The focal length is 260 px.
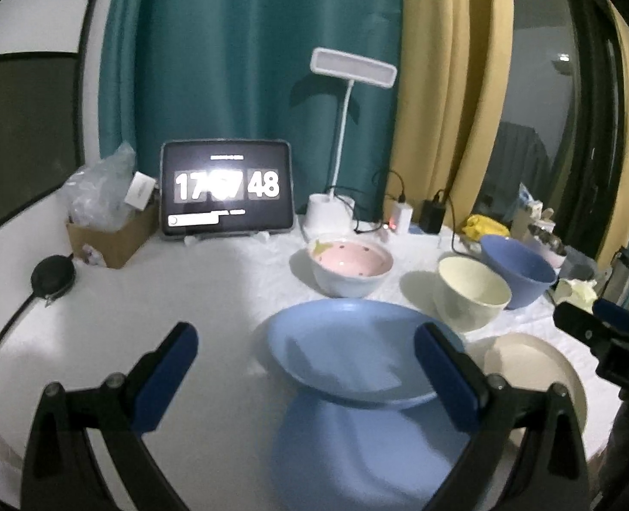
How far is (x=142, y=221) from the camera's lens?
362 mm

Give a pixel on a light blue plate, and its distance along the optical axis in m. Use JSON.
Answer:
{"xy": [348, 347], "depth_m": 0.264}

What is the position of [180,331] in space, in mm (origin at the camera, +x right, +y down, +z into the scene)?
(-52, 30, 92)

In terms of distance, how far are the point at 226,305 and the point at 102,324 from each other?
0.16 metres

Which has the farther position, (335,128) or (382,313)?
(335,128)

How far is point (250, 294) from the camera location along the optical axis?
0.33 m

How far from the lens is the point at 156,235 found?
418mm

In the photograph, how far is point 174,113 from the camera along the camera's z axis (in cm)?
40.5

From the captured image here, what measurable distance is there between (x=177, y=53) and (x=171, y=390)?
53.5cm

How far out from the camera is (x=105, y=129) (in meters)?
0.34

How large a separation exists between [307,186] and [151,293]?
354mm

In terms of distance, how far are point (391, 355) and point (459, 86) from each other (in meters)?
0.53

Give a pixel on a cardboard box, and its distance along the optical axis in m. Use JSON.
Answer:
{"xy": [108, 240], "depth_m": 0.292}

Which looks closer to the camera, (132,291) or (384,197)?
(132,291)

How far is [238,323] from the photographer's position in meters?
0.28

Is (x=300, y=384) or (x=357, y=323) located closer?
(x=300, y=384)

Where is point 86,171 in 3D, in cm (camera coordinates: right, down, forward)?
(-33.8, -12.4, 26.7)

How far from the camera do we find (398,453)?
16.5cm

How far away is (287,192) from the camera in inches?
18.74
